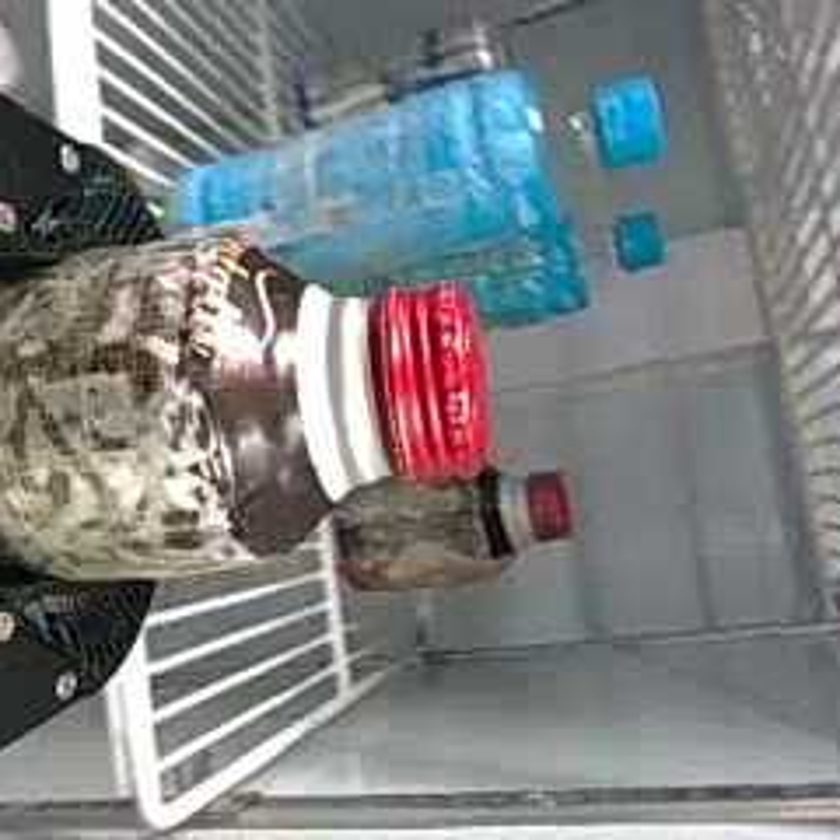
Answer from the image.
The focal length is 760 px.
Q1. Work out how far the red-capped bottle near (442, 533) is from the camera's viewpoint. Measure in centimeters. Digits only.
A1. 40.5

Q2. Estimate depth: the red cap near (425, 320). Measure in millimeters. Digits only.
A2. 142

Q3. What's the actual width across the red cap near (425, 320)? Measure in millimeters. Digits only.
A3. 21

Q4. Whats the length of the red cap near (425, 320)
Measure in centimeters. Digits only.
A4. 3.5

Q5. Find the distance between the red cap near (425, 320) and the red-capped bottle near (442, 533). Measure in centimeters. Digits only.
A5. 27.5

